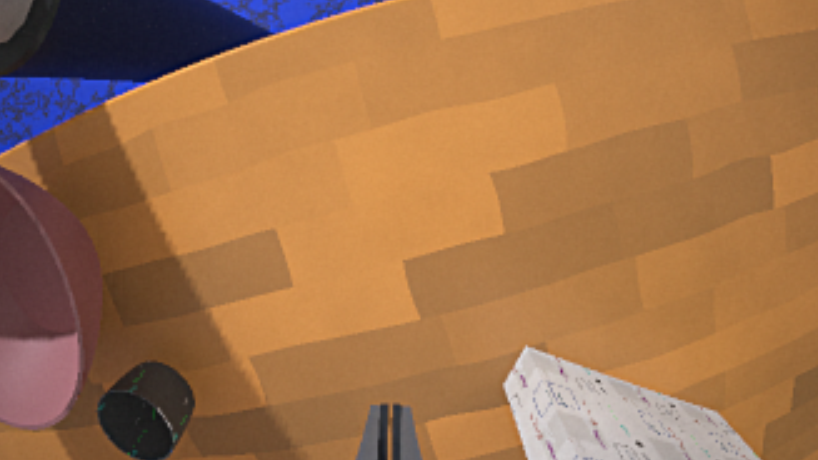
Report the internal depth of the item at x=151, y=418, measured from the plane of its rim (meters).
roughly 0.033 metres
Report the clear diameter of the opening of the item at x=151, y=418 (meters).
roughly 0.045 metres
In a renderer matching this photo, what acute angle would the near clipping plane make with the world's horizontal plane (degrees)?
roughly 14°
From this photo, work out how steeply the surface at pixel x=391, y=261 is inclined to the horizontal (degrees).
roughly 0°
